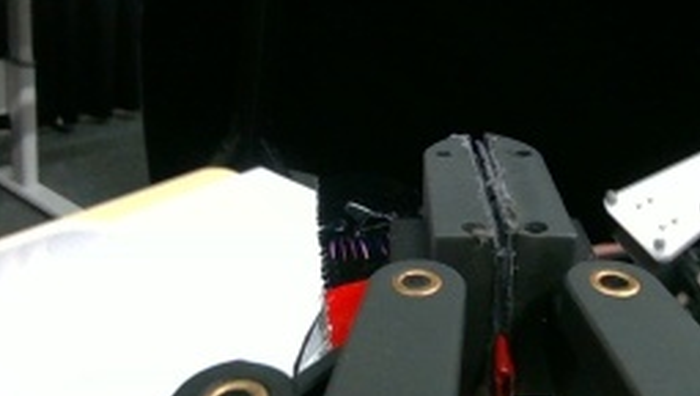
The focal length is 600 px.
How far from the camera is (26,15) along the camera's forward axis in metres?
1.588

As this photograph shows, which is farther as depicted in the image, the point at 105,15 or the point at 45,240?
the point at 105,15

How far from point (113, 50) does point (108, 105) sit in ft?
0.695

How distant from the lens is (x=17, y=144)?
5.688ft

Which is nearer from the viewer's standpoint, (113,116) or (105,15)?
(105,15)

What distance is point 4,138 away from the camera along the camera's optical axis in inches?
81.55

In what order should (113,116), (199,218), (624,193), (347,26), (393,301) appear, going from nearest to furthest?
(393,301)
(624,193)
(199,218)
(347,26)
(113,116)

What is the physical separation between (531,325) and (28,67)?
1.829 metres

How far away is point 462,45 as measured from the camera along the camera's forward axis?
1.324m

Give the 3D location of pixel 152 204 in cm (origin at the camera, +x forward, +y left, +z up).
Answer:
(58.4, 18.1, -0.5)

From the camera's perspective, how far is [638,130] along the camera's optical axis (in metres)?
1.157

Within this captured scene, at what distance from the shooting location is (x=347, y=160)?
1.610 meters

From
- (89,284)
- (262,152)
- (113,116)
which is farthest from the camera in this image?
(113,116)

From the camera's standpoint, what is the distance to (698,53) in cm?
105.0

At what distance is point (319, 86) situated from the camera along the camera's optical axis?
1591 millimetres

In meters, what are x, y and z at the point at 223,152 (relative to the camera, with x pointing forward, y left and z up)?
(1.670, 0.336, 0.126)

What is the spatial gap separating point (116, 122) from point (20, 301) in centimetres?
215.5

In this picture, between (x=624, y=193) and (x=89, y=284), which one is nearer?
(x=624, y=193)

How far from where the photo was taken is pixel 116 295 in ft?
1.177

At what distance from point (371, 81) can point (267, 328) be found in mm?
1132

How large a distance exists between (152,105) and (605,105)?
1.079m

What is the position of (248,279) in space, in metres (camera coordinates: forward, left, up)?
(0.479, 0.076, -0.061)

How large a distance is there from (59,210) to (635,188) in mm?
1704
